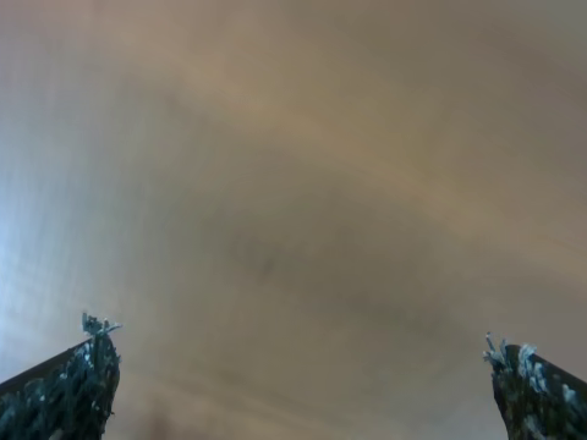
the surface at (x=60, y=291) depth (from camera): 0.149 meters
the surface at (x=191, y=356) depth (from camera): 0.153 meters
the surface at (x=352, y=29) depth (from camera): 0.314 meters
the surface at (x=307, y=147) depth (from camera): 0.231 meters
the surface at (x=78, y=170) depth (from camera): 0.175 meters
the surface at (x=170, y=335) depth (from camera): 0.154 meters
